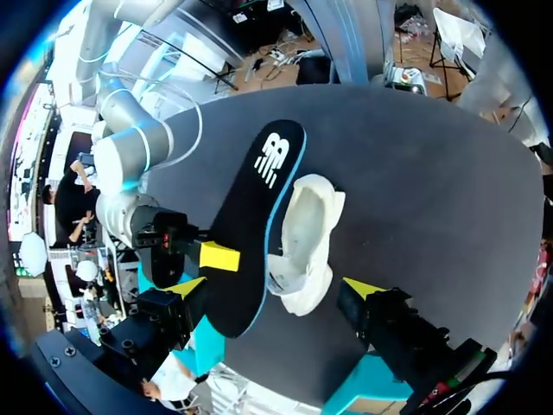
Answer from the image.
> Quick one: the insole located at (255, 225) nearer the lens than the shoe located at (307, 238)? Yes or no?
Yes.
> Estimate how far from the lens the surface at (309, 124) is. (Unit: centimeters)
39.7 centimeters.
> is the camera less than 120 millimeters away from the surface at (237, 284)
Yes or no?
No.
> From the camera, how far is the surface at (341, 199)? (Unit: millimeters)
350 millimeters.
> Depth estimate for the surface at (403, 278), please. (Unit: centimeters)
29.0 centimeters.
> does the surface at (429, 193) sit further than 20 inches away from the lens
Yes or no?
No.
